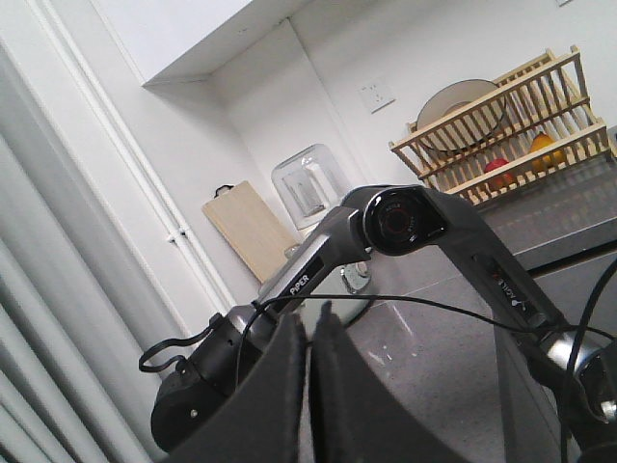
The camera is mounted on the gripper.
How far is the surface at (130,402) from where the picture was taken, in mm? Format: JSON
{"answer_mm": 886}

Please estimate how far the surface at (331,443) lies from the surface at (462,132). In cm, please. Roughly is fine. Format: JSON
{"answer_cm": 123}

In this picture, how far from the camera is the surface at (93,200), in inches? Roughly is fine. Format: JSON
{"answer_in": 39}

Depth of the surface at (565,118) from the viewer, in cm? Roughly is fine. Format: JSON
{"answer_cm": 119}

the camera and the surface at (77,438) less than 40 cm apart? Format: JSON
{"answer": false}

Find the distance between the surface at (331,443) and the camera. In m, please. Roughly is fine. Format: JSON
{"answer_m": 0.07}

